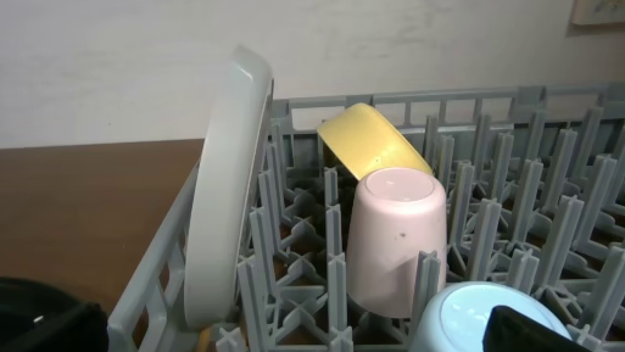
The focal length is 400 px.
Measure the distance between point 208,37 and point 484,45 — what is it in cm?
39.0

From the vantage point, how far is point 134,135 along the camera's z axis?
0.632 m

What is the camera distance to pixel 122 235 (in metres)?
0.419

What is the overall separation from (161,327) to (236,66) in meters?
0.155

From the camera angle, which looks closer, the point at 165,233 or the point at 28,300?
the point at 165,233

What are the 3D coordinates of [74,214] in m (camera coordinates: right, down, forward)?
(-0.285, 0.047, 0.458)

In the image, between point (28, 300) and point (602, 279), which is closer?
point (602, 279)

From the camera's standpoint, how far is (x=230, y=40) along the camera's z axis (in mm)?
564

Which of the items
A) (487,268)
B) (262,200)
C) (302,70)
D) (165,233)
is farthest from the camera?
(302,70)

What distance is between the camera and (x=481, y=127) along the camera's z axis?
43.9 centimetres

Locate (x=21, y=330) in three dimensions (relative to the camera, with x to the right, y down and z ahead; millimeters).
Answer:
(-235, 125, 304)

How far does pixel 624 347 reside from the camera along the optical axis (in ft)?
0.843

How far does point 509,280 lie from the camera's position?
0.237 metres

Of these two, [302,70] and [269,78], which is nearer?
[269,78]

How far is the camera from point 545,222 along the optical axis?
14.57 inches

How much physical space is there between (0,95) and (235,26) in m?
0.399

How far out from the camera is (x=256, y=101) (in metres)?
0.195

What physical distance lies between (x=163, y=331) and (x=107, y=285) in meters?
0.161

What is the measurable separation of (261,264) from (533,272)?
0.597 ft

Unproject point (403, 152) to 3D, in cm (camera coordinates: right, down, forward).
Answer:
(7.0, -1.8, 30.8)

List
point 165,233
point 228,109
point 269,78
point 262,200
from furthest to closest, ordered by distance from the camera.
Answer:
point 262,200 > point 165,233 > point 269,78 > point 228,109

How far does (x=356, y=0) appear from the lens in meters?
0.541

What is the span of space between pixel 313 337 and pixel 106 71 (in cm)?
51.4
